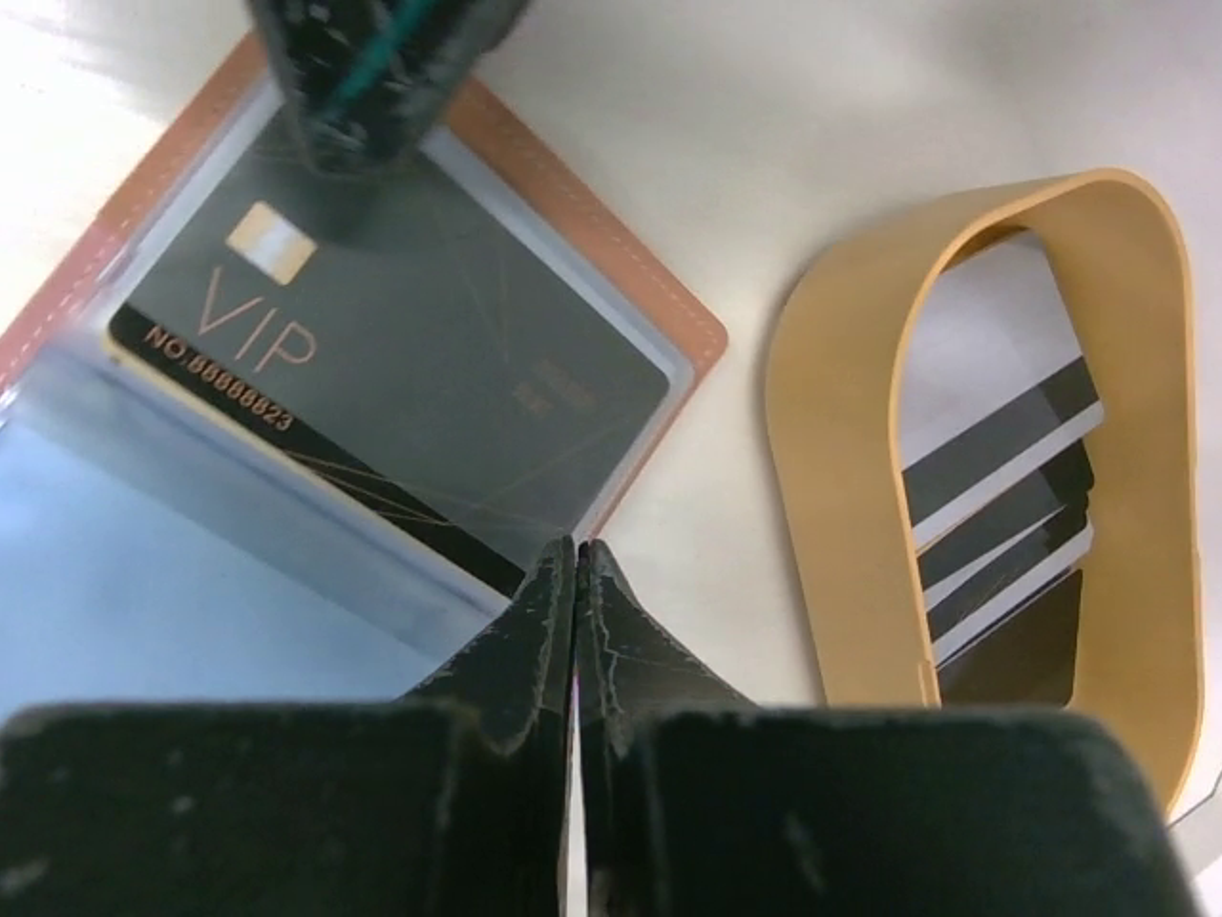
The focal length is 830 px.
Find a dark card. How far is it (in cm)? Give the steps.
Pixel: (422, 363)
Edges: (203, 206), (612, 476)
Apparent size = sqrt((612 - 203)**2 + (476 - 206)**2) = 490 px
True size ~ 8.6 cm
Depth = focal length * true size / apparent size = 830 * 8.6 / 490 = 14.6 cm
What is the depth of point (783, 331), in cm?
18.1
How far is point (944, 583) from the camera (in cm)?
20.2
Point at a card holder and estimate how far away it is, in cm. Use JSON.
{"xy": [102, 549], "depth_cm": 12.9}
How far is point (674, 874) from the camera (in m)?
0.030
